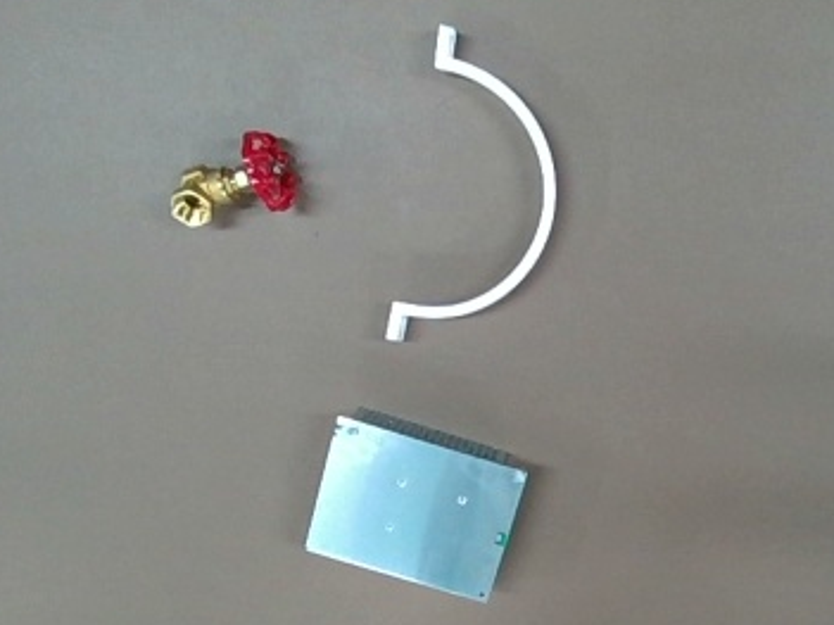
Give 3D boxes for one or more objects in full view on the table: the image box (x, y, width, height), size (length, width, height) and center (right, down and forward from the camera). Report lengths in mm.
brass valve: [171, 164, 86, 64], [46, 37, 32], [-127, -72, 625] mm
white curved handle: [385, 24, 171, 318], [195, 94, 23], [43, -69, 604] mm

